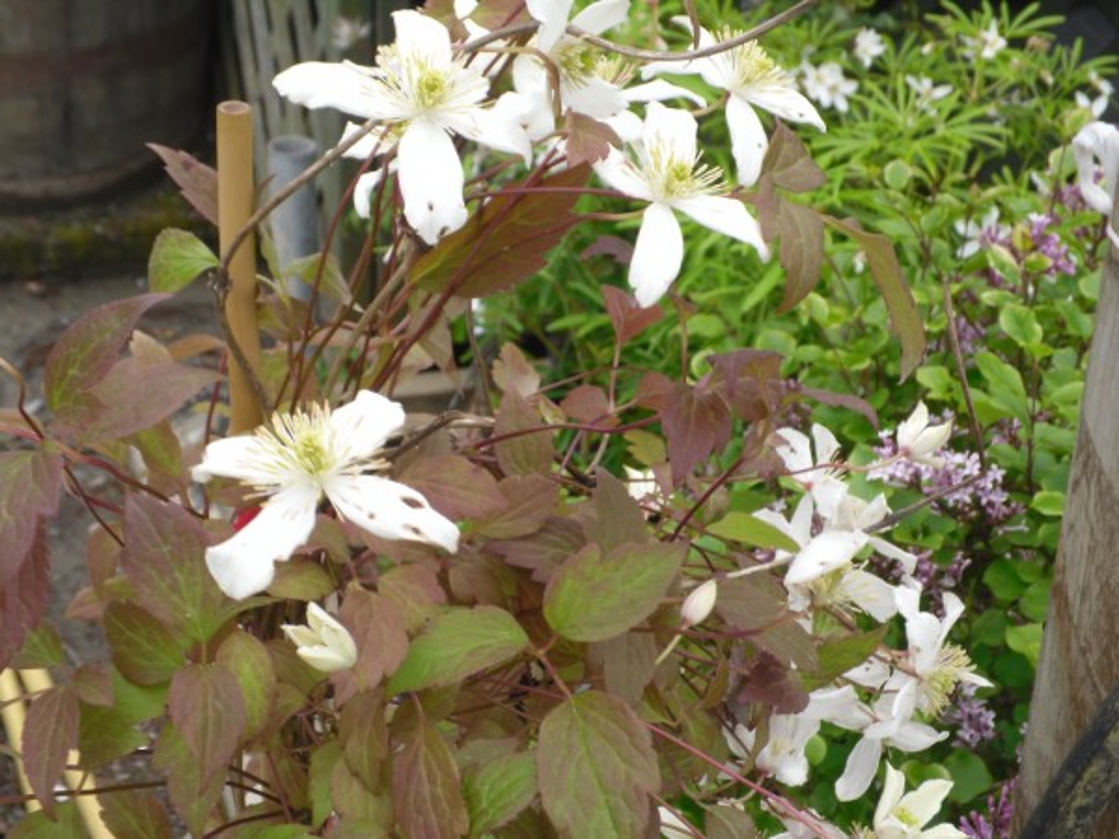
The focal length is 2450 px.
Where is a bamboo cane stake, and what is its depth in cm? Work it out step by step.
Location: (241, 261)
Opposite edges: (230, 101), (245, 429)
Size in the image = sqrt((245 - 230)**2 + (429 - 101)**2) = 328 px
Physical size ~ 11.0 cm
Distance from the camera = focal length * physical size / size in the image = 2450 * 11.0 / 328 = 82.2 cm
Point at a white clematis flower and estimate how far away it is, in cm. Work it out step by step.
Location: (310, 478)
Opposite edges: (207, 549), (386, 465)
Size in the image = sqrt((386 - 207)**2 + (549 - 465)**2) = 198 px
Physical size ~ 5.7 cm
Distance from the camera = focal length * physical size / size in the image = 2450 * 5.7 / 198 = 70.5 cm
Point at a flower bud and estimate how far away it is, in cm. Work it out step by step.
Location: (323, 642)
Opposite edges: (284, 625), (353, 664)
Size in the image = sqrt((353 - 284)**2 + (664 - 625)**2) = 79 px
Physical size ~ 2.3 cm
Distance from the camera = focal length * physical size / size in the image = 2450 * 2.3 / 79 = 71.3 cm
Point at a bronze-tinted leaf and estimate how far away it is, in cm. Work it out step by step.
Location: (504, 239)
Opposite edges: (424, 288), (588, 176)
Size in the image = sqrt((588 - 424)**2 + (288 - 176)**2) = 199 px
Physical size ~ 6.3 cm
Distance from the camera = focal length * physical size / size in the image = 2450 * 6.3 / 199 = 77.6 cm
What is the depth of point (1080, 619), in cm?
88.6
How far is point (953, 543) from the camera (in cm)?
118.6
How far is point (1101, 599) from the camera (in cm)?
86.5
